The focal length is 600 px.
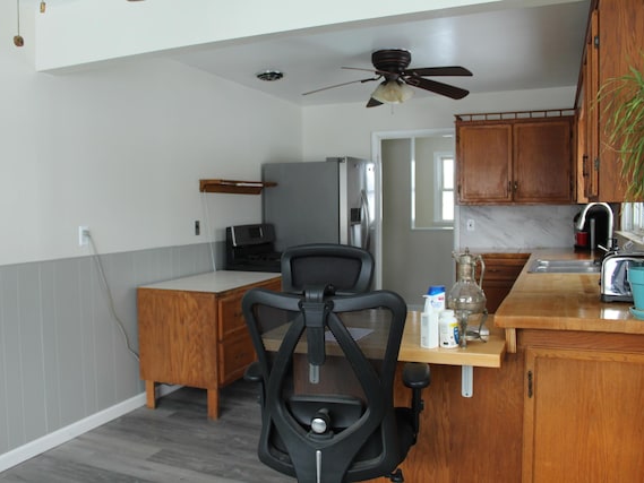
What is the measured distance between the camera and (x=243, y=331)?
389 cm

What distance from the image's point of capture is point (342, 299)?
5.53ft

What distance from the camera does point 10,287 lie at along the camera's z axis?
2986 mm

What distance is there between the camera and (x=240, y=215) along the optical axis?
5078mm

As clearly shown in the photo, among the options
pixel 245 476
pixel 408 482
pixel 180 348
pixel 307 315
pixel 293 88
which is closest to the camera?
pixel 307 315

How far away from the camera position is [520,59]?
14.4 feet

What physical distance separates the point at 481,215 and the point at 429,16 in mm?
3639

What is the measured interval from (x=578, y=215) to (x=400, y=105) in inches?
76.5

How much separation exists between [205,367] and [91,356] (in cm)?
67

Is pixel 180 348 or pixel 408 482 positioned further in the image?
pixel 180 348

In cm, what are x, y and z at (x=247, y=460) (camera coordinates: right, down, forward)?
(-38, 112, 306)

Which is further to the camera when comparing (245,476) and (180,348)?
(180,348)

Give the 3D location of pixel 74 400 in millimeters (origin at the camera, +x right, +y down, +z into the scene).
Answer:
(-1415, 911, 3395)

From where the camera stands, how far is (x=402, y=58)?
4.03 metres

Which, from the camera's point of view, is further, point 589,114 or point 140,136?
point 140,136

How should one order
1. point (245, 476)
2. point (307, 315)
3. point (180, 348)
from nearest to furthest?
1. point (307, 315)
2. point (245, 476)
3. point (180, 348)

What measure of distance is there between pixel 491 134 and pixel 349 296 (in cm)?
411

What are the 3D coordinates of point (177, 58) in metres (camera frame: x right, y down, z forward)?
(-1.02, -1.30, 4.22)

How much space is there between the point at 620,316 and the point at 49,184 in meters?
2.82

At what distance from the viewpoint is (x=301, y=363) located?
6.15ft

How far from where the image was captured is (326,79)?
4944 mm

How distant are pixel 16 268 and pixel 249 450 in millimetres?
1531

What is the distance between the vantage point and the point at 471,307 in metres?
2.27
